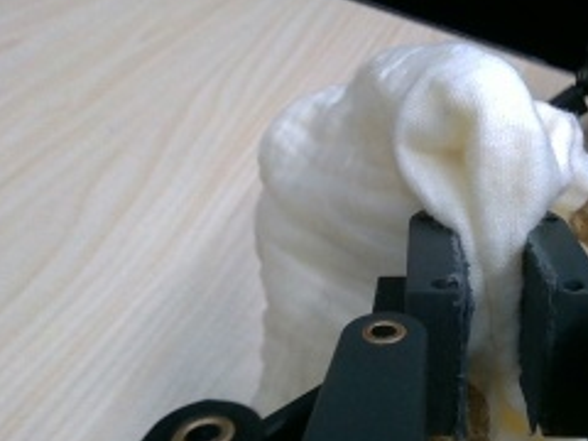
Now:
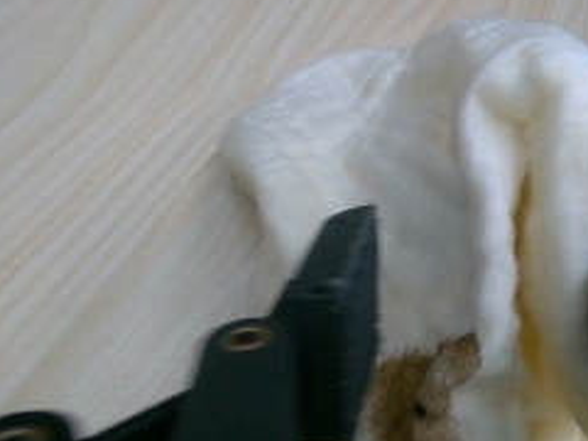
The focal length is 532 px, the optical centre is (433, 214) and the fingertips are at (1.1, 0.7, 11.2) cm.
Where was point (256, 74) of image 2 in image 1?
[221, 236]
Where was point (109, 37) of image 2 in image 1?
[101, 215]
